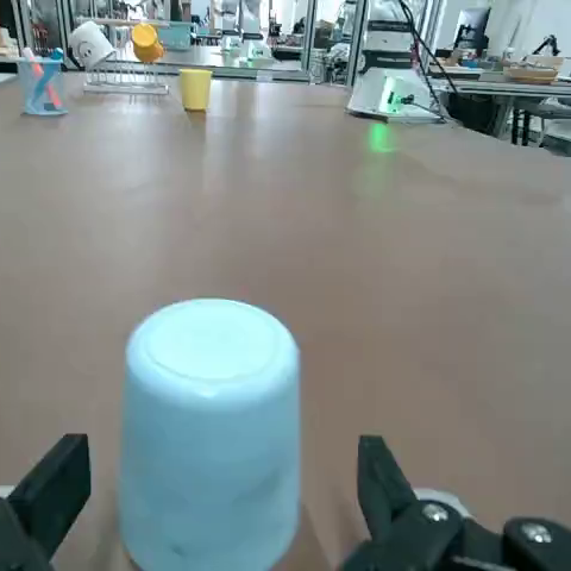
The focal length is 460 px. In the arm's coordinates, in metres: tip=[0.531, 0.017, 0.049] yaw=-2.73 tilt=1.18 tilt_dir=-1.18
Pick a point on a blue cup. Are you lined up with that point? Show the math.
Blue cup: at (213, 431)
Spot straight below the gripper: (226, 441)
Gap right in the picture ≈ -0.003 m
Gap up in the picture ≈ -0.012 m, after correcting for the viewing angle (in raw pixels, the point is above the landing spot)
Picture right, in the arm's axes = (cos(yaw), sin(yaw)) = (cos(-2.73), sin(-2.73)) = (-0.916, -0.400)
Picture up, in the arm's axes = (-sin(yaw), cos(yaw)) = (0.400, -0.916)
Move = gap right · picture right + gap up · picture up = -0.003 · (-0.916, -0.400) + (-0.012) · (0.400, -0.916) = (-0.002, 0.012) m
Goal = tip + move = (0.531, 0.017) + (-0.002, 0.012) = (0.529, 0.029) m
Length of the move = √((-0.002)² + 0.012²) = 0.012 m
Lined up (within 0.02 m)? 0.012 < 0.02, so yes
